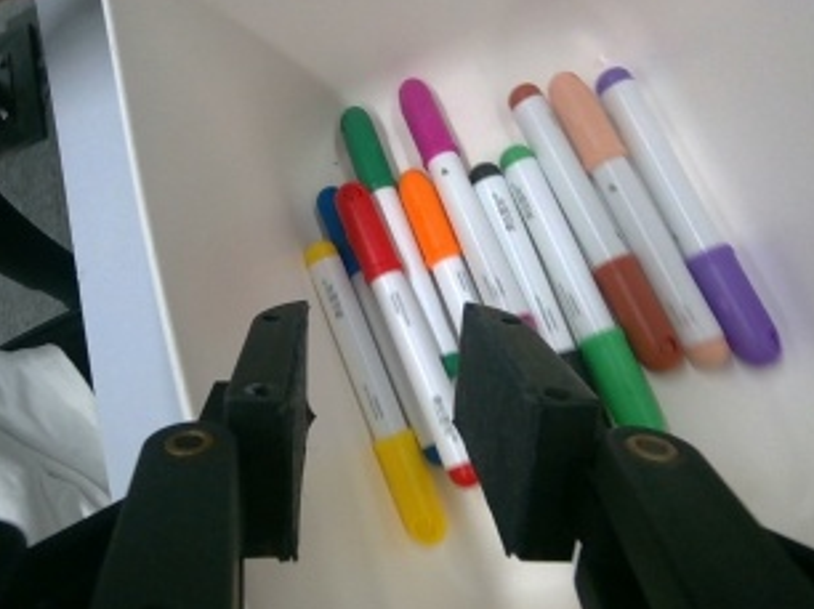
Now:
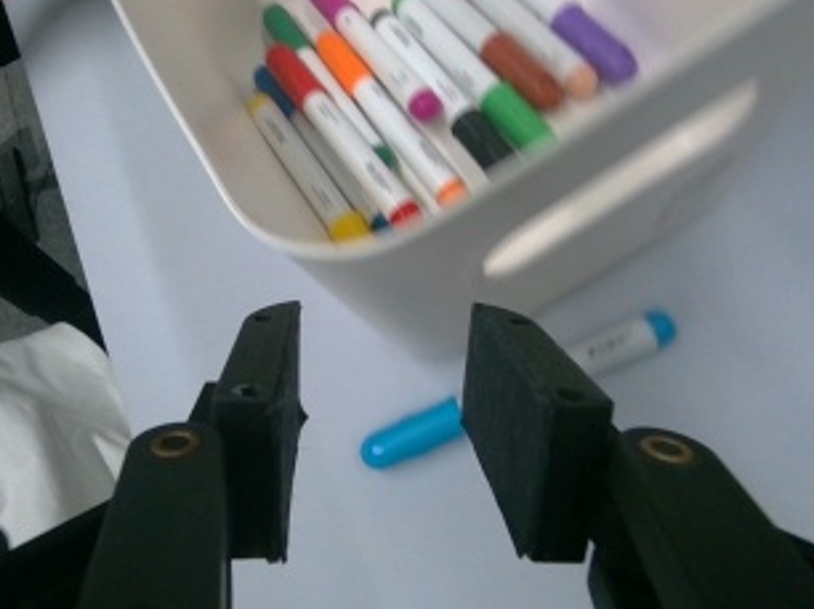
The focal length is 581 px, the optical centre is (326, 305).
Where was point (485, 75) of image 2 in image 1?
[596, 308]
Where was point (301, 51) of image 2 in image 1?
[381, 193]
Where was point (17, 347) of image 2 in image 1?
[7, 367]
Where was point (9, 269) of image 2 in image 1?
[8, 256]
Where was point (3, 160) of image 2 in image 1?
[17, 37]
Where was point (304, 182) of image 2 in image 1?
[356, 377]
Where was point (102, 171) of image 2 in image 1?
[123, 245]
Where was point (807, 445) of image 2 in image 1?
out of view
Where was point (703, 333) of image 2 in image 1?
out of view
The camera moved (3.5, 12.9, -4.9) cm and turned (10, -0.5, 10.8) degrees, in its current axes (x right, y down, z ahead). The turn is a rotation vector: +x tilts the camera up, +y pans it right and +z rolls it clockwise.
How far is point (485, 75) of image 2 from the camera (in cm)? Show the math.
Match in image 1: (596, 308)
Lens distortion: small
Without the rotation = (596, 308) rotated by (-10, 0.5, -10.8) degrees = (610, 358)
Disparity in y = 358 − 75 = 283 px
Pixels from centre = 358 − 305 = 53 px
Depth = (focal length × move down − pixels from centre × move ahead) ÷ disparity = (581 × 12.9 − 53 × (-4.9)) ÷ 283 = (7494.9 − (-259.7)) ÷ 283 = 7754.6 ÷ 283 = 27.4 cm
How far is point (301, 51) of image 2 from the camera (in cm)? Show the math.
Match in image 1: (381, 193)
Lens distortion: small
Without the rotation = (381, 193) rotated by (-10, 0.5, -10.8) degrees = (373, 287)
Disparity in y = 287 − 51 = 236 px
Pixels from centre = 287 − 305 = -18 px
Depth = (focal length × move down − pixels from centre × move ahead) ÷ disparity = (581 × 12.9 − (-18) × (-4.9)) ÷ 236 = (7494.9 − 88.2) ÷ 236 = 7406.7 ÷ 236 = 31.4 cm
